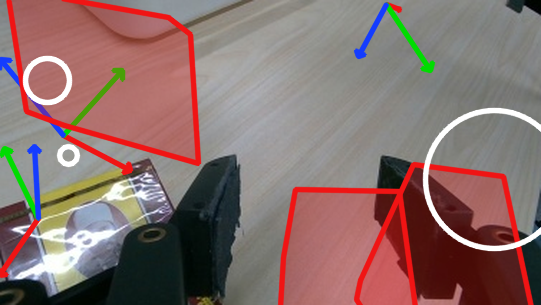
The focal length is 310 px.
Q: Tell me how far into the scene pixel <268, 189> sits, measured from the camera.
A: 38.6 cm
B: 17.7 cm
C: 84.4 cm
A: B
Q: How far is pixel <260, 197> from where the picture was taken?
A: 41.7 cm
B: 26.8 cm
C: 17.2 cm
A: C
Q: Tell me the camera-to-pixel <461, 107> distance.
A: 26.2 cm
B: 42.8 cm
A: A
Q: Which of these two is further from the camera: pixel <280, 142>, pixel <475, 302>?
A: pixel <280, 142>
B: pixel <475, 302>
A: A
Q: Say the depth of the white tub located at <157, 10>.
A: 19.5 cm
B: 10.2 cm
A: A
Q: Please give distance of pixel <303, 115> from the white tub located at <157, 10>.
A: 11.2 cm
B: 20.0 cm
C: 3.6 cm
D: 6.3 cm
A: A
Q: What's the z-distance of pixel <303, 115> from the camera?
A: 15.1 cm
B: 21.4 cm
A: B
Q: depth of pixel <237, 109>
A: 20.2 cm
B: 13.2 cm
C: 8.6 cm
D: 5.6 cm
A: A
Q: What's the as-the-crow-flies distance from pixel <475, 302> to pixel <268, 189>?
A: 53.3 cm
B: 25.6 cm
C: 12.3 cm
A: C
